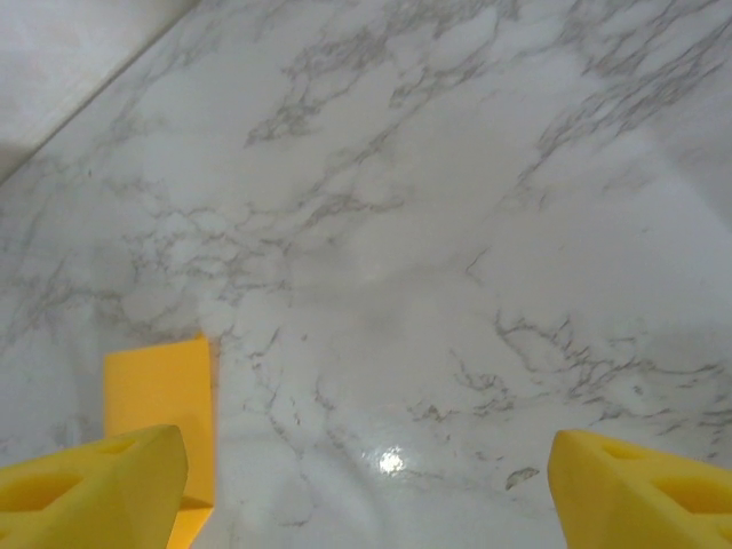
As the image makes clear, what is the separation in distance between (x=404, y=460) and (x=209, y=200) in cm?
22.3

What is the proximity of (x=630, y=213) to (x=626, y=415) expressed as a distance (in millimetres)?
75

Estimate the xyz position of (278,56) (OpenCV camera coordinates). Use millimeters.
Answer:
(-60, -153, 309)

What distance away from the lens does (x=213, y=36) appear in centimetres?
36.2

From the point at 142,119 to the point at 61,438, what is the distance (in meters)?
0.28

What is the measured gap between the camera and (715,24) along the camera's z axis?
167 mm

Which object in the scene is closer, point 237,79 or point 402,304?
point 402,304

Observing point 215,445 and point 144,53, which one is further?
point 144,53

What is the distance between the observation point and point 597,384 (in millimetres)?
165

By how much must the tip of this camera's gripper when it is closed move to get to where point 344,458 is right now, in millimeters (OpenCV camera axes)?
(-11, 52, 126)

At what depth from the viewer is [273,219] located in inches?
11.01

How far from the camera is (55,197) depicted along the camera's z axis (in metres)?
0.48

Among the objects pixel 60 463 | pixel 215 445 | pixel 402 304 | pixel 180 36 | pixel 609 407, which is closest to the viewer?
pixel 60 463

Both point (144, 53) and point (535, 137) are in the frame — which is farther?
point (144, 53)

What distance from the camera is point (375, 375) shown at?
0.22 meters

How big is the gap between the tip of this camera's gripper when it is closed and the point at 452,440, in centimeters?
11.0

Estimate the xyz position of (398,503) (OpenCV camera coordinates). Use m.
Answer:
(0.015, 0.100, 0.199)

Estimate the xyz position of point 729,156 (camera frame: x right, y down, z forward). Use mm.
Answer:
(127, -43, 156)

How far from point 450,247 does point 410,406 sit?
0.07 metres

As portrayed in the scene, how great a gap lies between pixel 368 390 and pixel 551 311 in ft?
0.30

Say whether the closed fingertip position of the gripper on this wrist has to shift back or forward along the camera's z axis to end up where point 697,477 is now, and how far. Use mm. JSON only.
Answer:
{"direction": "back", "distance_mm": 23}

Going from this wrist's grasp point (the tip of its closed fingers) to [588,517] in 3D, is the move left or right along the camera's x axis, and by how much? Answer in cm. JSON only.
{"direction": "right", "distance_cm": 3.9}

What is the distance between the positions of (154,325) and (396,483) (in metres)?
0.22

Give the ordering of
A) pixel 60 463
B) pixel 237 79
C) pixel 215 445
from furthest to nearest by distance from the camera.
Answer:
pixel 237 79 > pixel 215 445 > pixel 60 463

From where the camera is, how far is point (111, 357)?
354 millimetres

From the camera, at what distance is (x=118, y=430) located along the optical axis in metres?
0.33

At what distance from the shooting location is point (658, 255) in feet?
0.53
